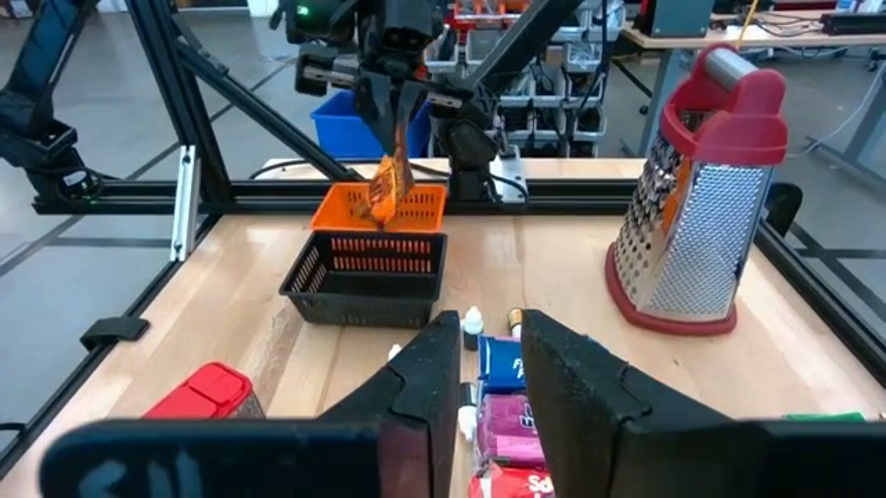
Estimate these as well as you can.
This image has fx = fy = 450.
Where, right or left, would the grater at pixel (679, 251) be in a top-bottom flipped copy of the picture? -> right
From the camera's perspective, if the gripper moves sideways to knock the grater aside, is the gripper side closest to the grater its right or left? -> right
